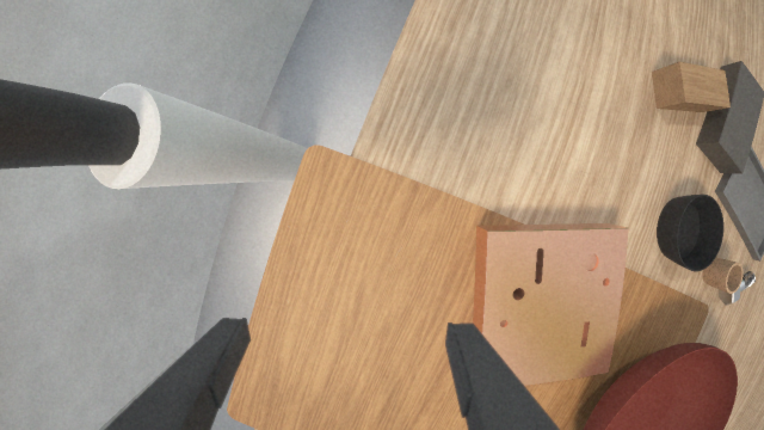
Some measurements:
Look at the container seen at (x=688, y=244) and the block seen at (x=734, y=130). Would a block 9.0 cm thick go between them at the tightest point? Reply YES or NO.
NO
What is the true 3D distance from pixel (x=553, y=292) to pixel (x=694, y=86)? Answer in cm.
21.6
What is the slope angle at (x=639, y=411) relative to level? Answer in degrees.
0
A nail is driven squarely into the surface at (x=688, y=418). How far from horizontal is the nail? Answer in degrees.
44
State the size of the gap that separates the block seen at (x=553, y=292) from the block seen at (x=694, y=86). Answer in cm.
11.9
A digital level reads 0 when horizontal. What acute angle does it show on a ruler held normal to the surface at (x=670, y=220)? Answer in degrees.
7
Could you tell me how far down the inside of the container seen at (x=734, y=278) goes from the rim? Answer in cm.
3.2
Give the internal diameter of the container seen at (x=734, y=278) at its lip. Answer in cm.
2.6
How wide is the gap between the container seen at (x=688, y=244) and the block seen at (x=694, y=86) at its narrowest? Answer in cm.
7.8
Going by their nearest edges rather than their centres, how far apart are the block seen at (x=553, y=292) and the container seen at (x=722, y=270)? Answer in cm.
13.6
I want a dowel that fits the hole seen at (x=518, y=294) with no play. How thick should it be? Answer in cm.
0.9
